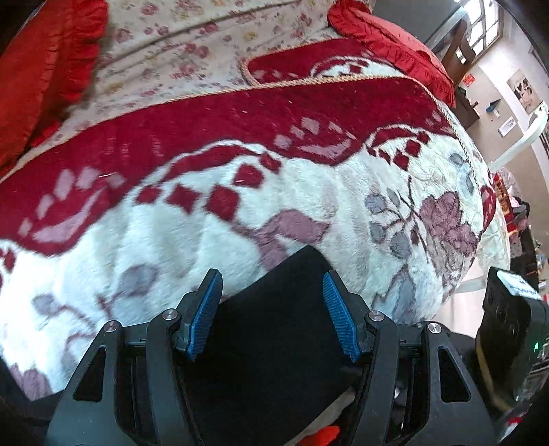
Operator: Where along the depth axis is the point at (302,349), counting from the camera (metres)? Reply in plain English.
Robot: The z-distance from the camera to the point at (302,349) is 0.114 metres.
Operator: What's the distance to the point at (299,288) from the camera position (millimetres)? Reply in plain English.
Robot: Relative to the camera, the point at (299,288) sits at a depth of 129 millimetres.
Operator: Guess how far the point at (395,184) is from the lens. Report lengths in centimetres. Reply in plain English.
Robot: From where the picture was taken, the point at (395,184) is about 24.3 centimetres away.
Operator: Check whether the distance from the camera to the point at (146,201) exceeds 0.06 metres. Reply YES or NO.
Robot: YES.
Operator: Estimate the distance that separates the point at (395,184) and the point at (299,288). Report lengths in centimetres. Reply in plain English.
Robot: A string stretched from the point at (395,184) to the point at (299,288) would measure 20.9 centimetres.
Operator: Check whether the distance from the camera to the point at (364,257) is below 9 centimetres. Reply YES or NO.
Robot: NO.
